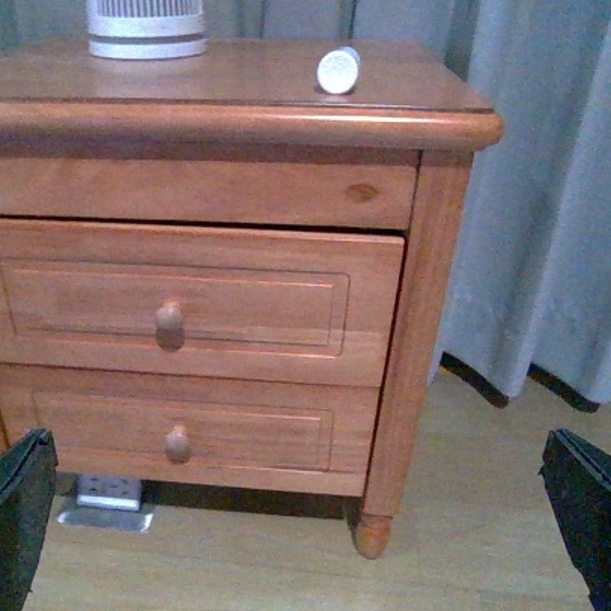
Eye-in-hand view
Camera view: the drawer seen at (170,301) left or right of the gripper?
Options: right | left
left
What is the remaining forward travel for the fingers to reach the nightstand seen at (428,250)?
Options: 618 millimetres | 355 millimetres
355 millimetres
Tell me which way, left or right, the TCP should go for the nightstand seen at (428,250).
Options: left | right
right
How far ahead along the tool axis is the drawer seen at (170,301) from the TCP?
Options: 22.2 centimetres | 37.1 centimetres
37.1 centimetres
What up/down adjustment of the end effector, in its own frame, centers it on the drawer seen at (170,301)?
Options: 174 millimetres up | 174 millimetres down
174 millimetres down
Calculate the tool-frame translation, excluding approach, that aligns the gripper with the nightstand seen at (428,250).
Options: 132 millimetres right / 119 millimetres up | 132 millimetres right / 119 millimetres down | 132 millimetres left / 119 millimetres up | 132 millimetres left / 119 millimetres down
132 millimetres right / 119 millimetres down
